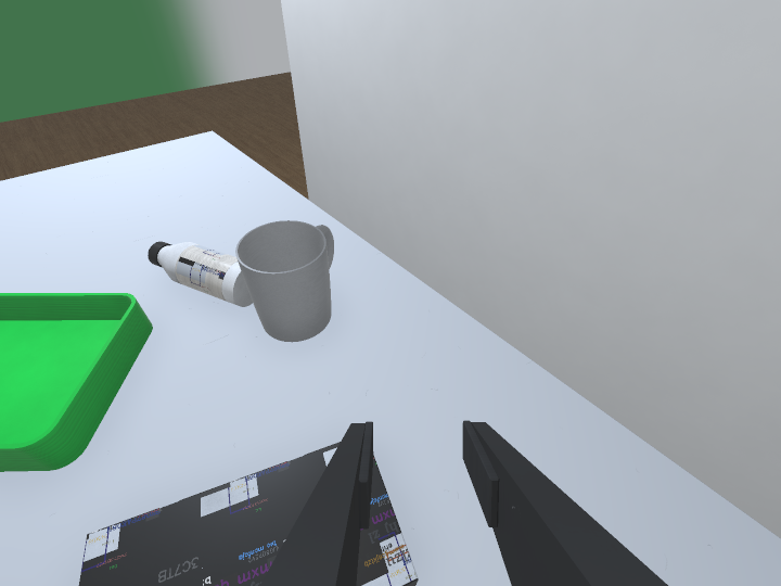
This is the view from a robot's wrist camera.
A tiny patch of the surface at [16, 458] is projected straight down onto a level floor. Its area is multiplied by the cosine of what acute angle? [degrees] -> 90
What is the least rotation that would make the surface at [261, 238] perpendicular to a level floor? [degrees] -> 0
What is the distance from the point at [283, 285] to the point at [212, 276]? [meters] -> 0.119
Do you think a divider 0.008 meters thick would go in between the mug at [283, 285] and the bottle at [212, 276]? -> yep
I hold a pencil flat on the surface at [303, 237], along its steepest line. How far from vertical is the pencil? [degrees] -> 0
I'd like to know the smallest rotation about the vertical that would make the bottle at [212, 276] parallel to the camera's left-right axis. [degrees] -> 24
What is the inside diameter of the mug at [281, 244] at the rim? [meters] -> 0.080
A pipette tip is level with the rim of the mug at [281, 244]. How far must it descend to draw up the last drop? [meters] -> 0.094
